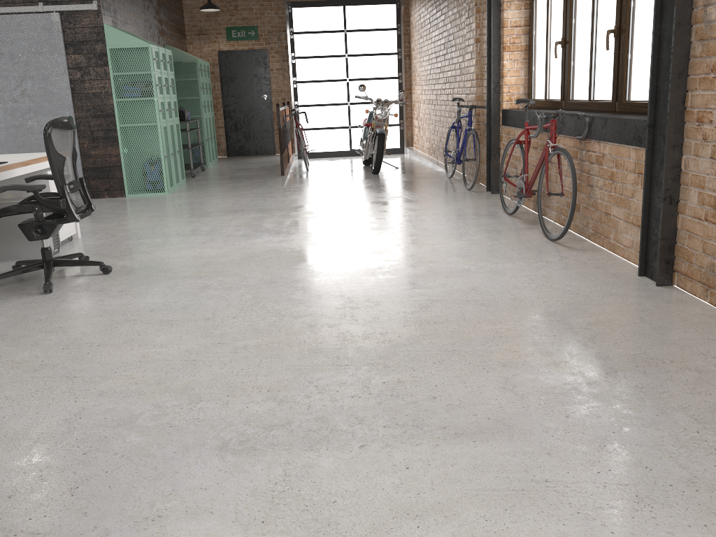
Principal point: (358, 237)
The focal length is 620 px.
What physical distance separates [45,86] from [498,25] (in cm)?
534

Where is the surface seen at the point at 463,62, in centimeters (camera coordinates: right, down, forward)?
(138, -228, 809)

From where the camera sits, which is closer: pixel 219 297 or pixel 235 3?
pixel 219 297

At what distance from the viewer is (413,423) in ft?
7.18

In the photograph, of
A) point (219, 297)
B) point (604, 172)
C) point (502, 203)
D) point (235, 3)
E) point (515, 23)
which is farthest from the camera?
point (235, 3)

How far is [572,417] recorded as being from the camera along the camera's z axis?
2176 mm

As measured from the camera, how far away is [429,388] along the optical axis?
244cm

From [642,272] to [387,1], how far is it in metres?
9.97

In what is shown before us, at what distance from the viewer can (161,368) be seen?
2.73m

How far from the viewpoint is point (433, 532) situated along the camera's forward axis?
64.7 inches

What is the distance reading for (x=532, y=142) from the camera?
18.7ft

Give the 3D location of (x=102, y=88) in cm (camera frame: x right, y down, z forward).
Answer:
(-311, -181, 754)

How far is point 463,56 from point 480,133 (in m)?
1.29

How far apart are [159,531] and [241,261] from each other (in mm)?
2861

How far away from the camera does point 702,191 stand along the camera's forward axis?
321 cm

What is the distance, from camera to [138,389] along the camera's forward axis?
2547mm

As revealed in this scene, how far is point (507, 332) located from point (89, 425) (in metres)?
1.85

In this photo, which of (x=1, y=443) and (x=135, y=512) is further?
(x=1, y=443)

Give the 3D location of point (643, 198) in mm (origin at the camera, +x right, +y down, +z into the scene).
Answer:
(1666, -227, 3612)

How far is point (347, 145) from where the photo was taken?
12.9m

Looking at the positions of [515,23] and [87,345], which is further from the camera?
[515,23]

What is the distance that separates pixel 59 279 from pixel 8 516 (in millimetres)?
2703

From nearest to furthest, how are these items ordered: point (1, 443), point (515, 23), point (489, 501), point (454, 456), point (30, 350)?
point (489, 501) → point (454, 456) → point (1, 443) → point (30, 350) → point (515, 23)
